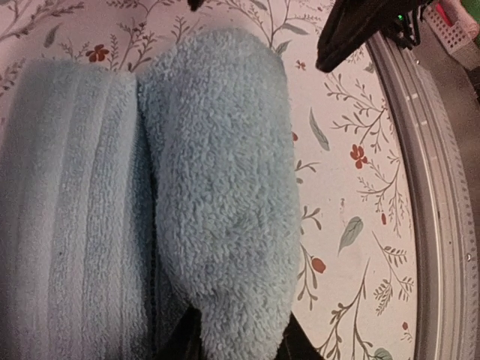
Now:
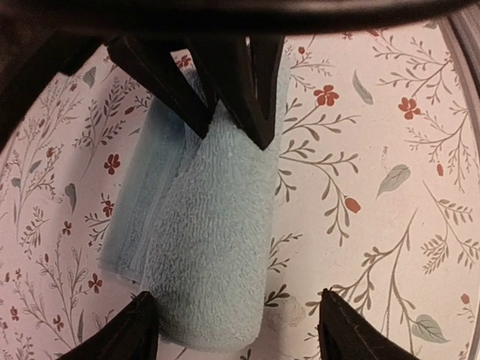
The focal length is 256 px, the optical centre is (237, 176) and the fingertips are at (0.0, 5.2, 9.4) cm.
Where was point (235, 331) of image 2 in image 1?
out of view
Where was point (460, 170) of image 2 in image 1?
[397, 217]
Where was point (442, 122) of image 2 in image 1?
[383, 171]
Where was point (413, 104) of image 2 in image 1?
[361, 152]
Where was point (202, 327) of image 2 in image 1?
out of view
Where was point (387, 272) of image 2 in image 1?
[350, 323]
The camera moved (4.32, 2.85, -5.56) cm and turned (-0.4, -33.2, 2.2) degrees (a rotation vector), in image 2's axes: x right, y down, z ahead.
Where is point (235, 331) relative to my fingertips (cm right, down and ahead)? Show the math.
Match in image 1: out of view, so can't triangulate
Estimated depth ≈ 8.9 cm
Right of the camera ≈ -0.1 cm
Down from the camera ≈ 6.2 cm
From the fingertips = (right, down, depth) - fingertips = (-0.1, 6.2, 8.9) - (0.0, 5.2, 9.4) = (-0.1, 1.0, -0.5) cm
Would the fingertips close on that exact spot? yes
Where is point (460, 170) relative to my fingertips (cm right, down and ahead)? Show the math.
Match in image 1: (397, 217)
Lens distortion: noticeable, but triangulation still works here
Corrected for the turn = (397, 217) rotated by (0.4, 33.2, -2.2) degrees = (795, 239)
Shift in x = 795 - 460 = 335 px
Pixels from centre = 795 - 237 = 558 px
Depth = (focal length × move right - pixels from centre × move ahead) / shift = (256 × 4.32 - 558 × (-5.56)) / 335 = (1105.92 - (-3102.48)) / 335 = 4208.4 / 335 = 12.6 cm
Right of the camera ≈ 14.9 cm
Down from the camera ≈ -0.4 cm
From the fingertips = (right, down, depth) - fingertips = (14.9, -0.4, 12.6) - (0.0, 5.2, 9.4) = (14.9, -5.6, 3.2) cm
Would the fingertips close on that exact spot? no
